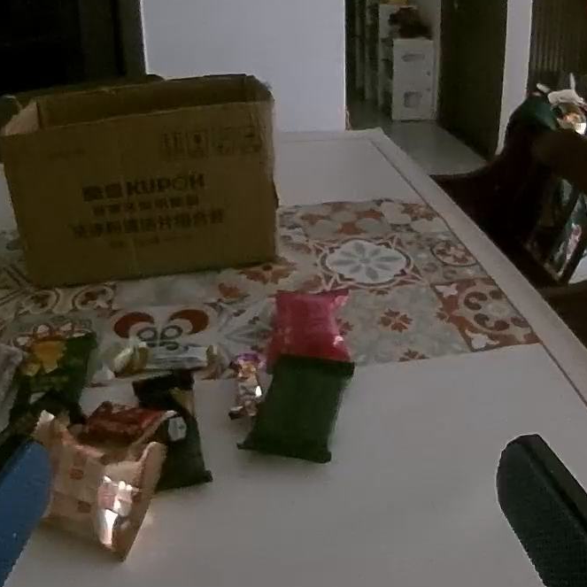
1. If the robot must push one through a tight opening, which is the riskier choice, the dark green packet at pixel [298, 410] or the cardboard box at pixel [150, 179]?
the cardboard box
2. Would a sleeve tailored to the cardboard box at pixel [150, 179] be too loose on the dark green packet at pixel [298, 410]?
yes
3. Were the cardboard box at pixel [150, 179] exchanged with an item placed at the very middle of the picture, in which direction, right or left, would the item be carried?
left
